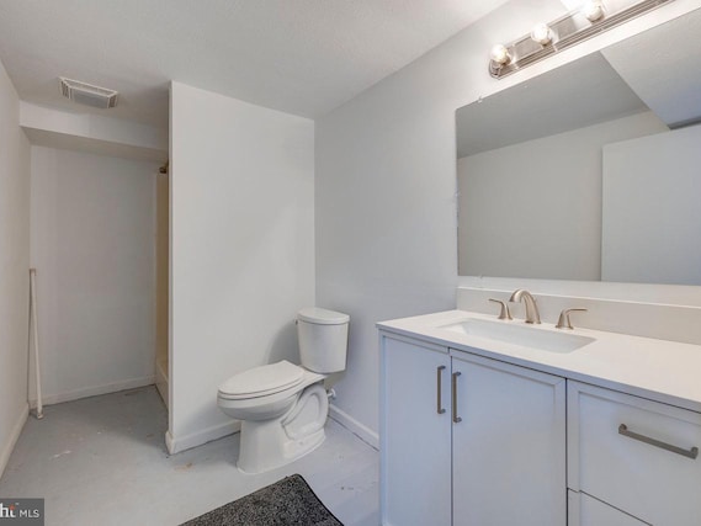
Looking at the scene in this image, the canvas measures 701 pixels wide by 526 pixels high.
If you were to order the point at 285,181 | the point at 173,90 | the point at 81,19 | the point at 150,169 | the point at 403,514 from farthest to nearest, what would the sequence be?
1. the point at 150,169
2. the point at 285,181
3. the point at 173,90
4. the point at 81,19
5. the point at 403,514

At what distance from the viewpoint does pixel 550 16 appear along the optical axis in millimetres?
1263

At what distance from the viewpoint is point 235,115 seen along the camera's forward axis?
7.19 feet

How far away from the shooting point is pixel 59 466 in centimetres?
182

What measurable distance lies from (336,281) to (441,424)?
4.55ft

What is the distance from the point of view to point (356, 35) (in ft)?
5.17

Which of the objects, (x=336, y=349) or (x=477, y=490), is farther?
(x=336, y=349)

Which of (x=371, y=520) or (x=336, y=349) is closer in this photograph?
(x=371, y=520)

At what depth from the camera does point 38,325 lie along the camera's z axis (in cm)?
264

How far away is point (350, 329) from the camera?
2.20 metres

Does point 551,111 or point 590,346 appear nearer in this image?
point 590,346

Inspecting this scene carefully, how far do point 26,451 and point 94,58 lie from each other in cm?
228

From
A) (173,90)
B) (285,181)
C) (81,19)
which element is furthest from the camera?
(285,181)

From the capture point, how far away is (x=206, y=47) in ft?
5.42

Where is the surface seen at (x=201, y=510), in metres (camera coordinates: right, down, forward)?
(-0.67, 1.12, 1.49)

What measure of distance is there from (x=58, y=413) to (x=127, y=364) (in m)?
0.57

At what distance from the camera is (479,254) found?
4.96ft

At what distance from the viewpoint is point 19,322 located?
2.23 m

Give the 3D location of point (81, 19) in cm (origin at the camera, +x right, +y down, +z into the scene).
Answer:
(-118, -107, 146)

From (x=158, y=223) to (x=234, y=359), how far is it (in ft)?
5.56

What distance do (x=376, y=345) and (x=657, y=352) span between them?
1.33 m

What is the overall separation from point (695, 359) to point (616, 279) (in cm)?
35

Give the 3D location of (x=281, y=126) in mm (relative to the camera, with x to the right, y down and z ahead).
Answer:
(-501, -997, 2400)
